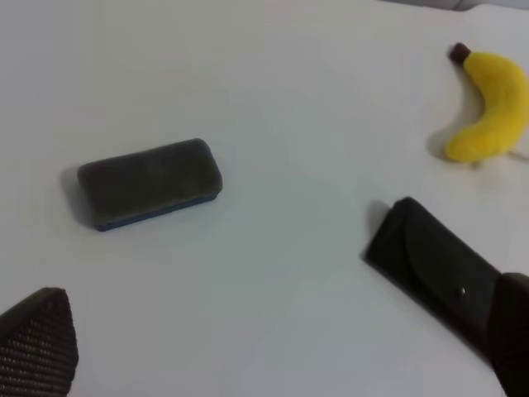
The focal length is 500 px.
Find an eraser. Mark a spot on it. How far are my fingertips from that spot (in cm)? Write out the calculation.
Where the fingertips would meet: pixel (282, 316), depth ≈ 12.0 cm
Eraser: pixel (150, 184), depth ≈ 41.3 cm
Ahead = object depth − fingertip depth = 41.3 − 12.0 = 29.3 cm
Right of the fingertips ≈ -9.9 cm
Down from the fingertips ≈ -4.0 cm
Distance = √(ahead² + right² + down²) = √(29.3² + (-9.9)² + (-4.0)²) = 31.2 cm
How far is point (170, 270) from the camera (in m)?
0.411
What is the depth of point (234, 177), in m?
0.466
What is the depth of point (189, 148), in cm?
43.9
